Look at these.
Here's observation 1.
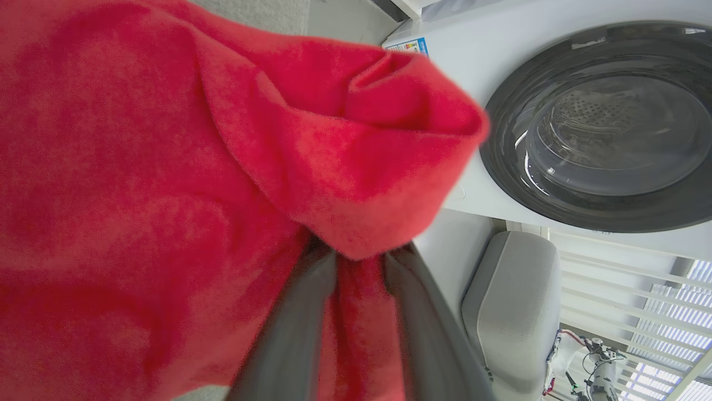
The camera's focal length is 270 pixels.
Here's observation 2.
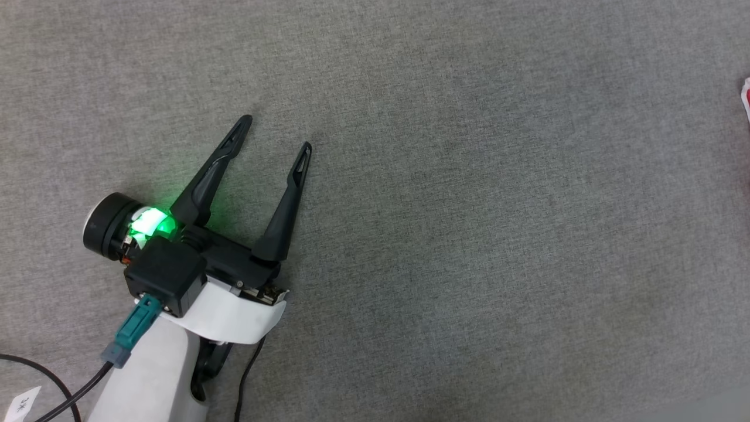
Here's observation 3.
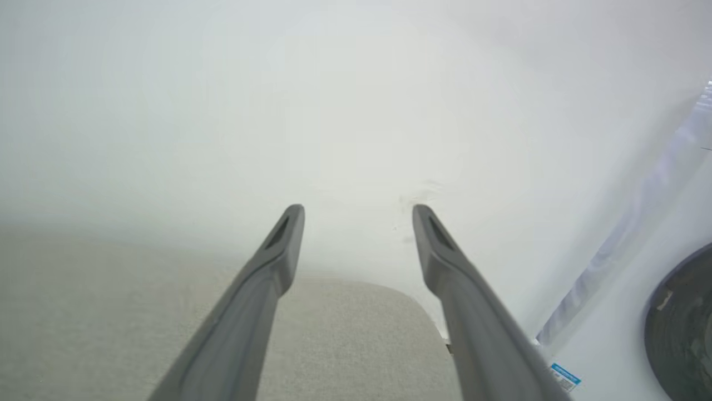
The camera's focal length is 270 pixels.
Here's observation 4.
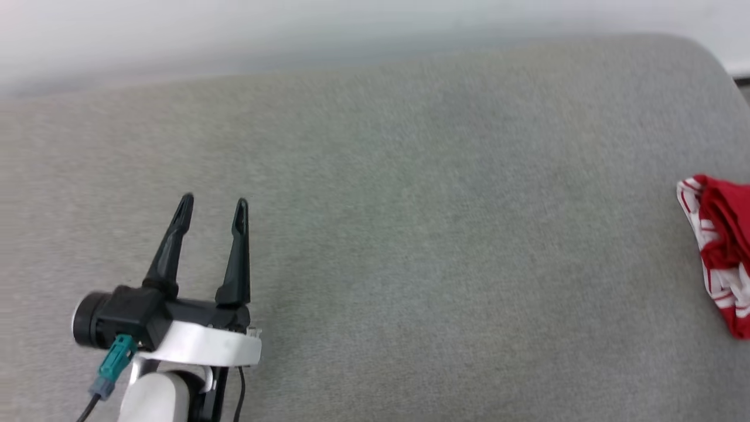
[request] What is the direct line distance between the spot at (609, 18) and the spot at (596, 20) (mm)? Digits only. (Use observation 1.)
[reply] 21
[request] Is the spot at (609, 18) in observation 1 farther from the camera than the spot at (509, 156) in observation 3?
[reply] No
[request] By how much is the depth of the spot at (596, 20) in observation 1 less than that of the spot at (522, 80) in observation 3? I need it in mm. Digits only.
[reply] 110
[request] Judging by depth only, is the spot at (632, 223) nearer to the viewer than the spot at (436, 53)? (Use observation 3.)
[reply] No
